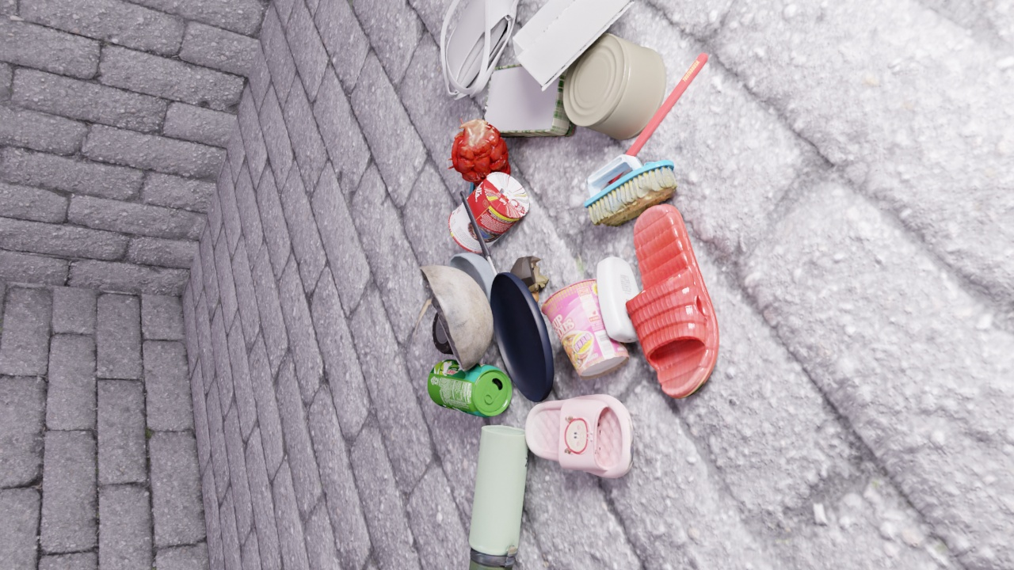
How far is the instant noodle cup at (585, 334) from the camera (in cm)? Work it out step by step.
Edges: (566, 286), (605, 374)
Physical size parallel to the image plane ≈ 12.7 cm
Size in pixels = √((605 − 566)² + (374 − 286)²) = 96 px
Focal length ≈ 730 px
Depth = focal length × physical size ÷ size in pixels = 730 × 12.7 ÷ 96 = 96.6 cm
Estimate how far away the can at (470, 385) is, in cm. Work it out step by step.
Edges: (427, 382), (512, 394)
Physical size parallel to the image plane ≈ 14.1 cm
Size in pixels = √((512 − 427)² + (394 − 382)²) = 86 px
Depth = focal length × physical size ÷ size in pixels = 730 × 14.1 ÷ 86 = 119.7 cm
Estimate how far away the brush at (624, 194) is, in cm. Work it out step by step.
Edges: (587, 210), (671, 161)
Physical size parallel to the image plane ≈ 12.7 cm
Size in pixels = √((671 − 587)² + (210 − 161)²) = 97 px
Depth = focal length × physical size ÷ size in pixels = 730 × 12.7 ÷ 97 = 95.6 cm
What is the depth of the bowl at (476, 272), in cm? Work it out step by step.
Edges: (450, 259), (490, 296)
Physical size parallel to the image plane ≈ 9.1 cm
Size in pixels = √((490 − 450)² + (296 − 259)²) = 54 px
Depth = focal length × physical size ÷ size in pixels = 730 × 9.1 ÷ 54 = 123.0 cm
